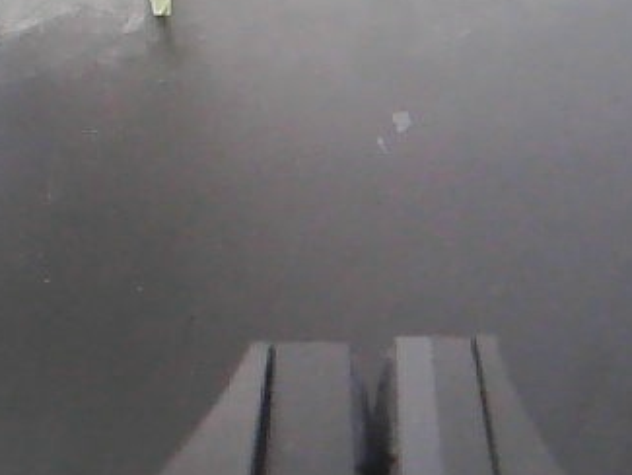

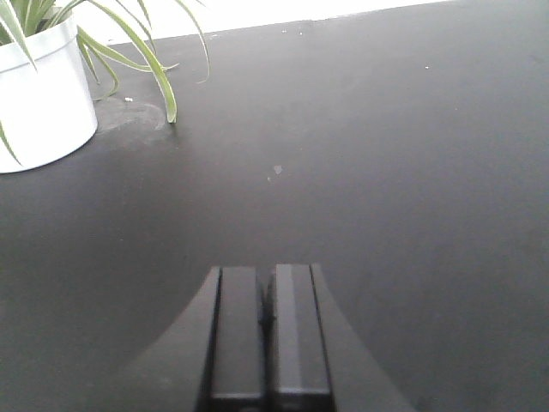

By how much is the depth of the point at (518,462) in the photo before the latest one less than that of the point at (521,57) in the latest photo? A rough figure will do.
439 mm
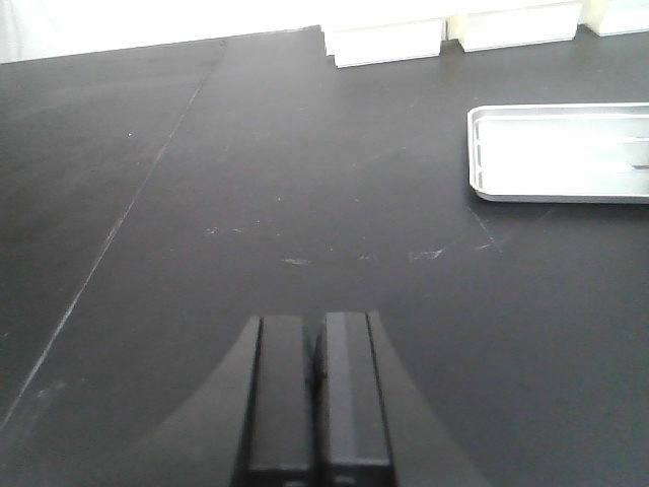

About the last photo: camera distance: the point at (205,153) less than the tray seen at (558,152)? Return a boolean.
false
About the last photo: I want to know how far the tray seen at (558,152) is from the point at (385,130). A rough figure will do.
149 mm
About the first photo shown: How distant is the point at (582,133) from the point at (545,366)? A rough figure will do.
120 mm
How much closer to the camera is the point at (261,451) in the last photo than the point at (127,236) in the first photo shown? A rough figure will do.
297 mm
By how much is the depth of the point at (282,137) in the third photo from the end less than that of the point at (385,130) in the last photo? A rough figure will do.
68 mm
